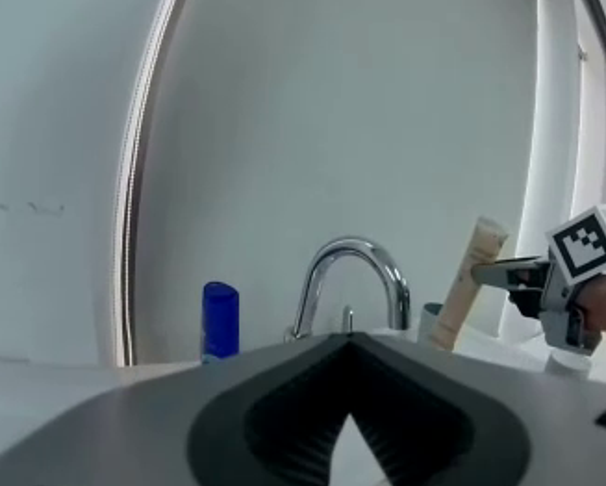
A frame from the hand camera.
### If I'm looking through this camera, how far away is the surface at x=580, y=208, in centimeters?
Around 141 centimeters.

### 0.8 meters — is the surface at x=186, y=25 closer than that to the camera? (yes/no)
yes

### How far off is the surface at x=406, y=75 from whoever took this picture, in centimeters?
Its depth is about 58 centimeters.

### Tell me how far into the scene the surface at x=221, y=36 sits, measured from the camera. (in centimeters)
I'd estimate 40 centimeters.

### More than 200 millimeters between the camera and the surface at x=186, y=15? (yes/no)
yes

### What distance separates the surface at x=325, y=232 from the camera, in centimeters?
Depth: 59 centimeters.

